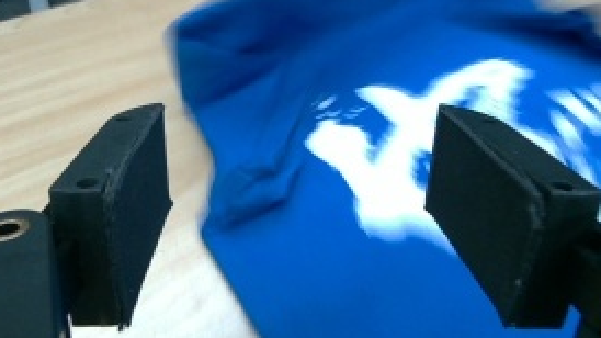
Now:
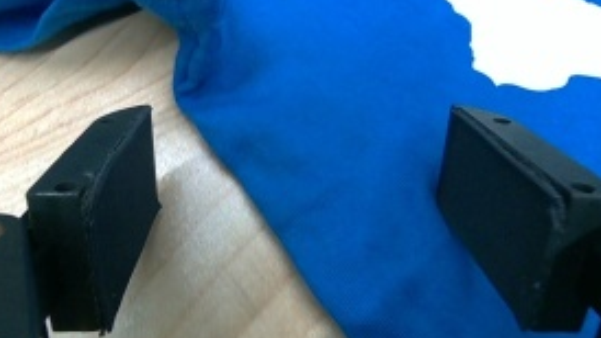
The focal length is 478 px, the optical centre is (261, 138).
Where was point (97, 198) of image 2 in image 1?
on the gripper
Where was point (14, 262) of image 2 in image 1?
on the gripper
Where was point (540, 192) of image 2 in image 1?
on the gripper
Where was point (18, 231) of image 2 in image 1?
on the gripper
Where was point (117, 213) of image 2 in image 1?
on the gripper
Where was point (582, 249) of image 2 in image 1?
on the gripper
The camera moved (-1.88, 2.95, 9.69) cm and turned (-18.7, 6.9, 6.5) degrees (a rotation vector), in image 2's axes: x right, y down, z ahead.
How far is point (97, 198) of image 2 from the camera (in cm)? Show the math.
Same point in image 1: it moves with the camera, so can't triangulate
Depth by eye ≈ 6.8 cm
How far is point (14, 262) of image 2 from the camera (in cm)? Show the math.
Same point in image 1: it moves with the camera, so can't triangulate
Depth by eye ≈ 5.9 cm
